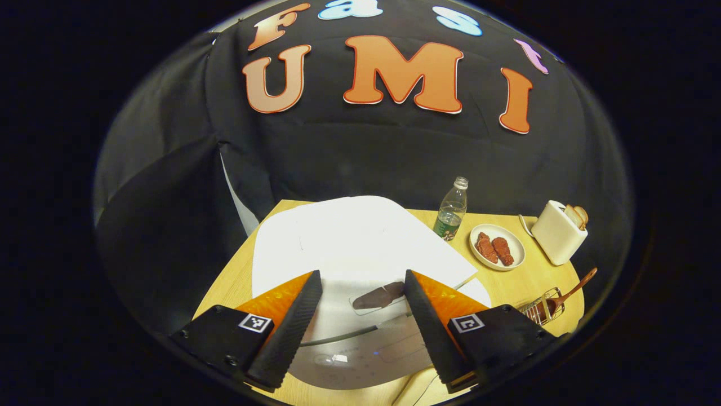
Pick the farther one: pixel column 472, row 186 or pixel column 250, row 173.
Pixel column 250, row 173
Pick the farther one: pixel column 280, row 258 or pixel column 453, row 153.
Pixel column 453, row 153
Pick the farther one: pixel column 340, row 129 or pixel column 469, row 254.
Pixel column 340, row 129
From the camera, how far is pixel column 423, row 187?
Roughly 614 millimeters
